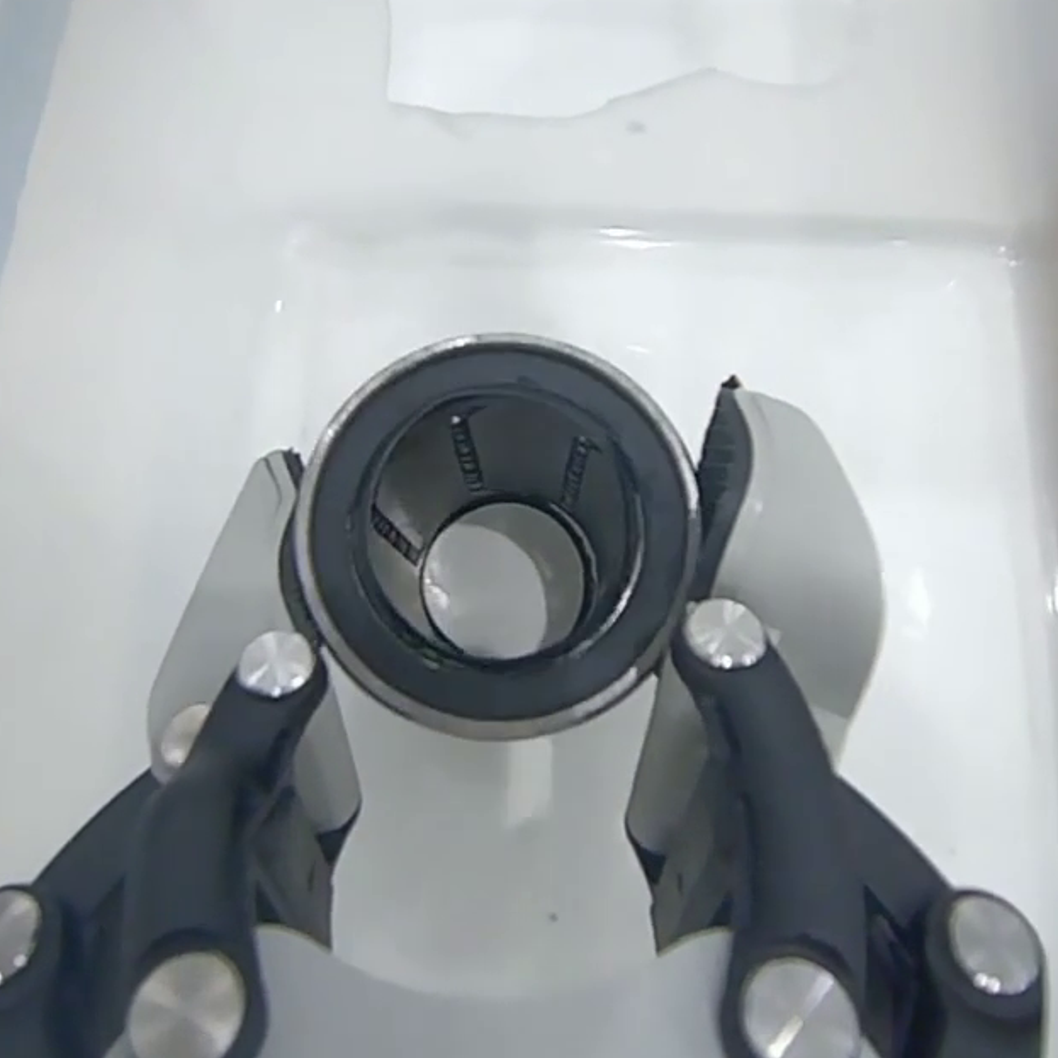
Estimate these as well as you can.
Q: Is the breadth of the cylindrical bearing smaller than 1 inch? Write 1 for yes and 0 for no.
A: 0
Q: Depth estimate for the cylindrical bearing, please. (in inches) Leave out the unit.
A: 4.1
